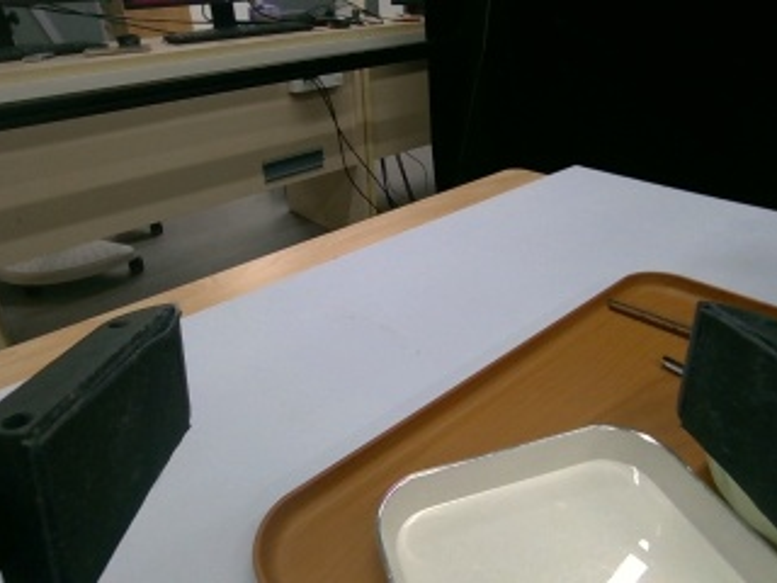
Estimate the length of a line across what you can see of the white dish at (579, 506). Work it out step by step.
Actual size: about 15.1 cm
Edges: (382, 504), (722, 504)
Size in pixels = 722 - 382 = 340 px
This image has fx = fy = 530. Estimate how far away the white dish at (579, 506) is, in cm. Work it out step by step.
Depth = focal length * actual size / size in pixels = 530 * 15.1 / 340 = 23.5 cm
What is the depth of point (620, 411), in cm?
30.8
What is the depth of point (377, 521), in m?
0.236
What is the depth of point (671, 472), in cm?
25.1
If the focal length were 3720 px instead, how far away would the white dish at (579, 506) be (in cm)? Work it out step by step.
Depth = focal length * actual size / size in pixels = 3720 * 15.1 / 340 = 165.2 cm
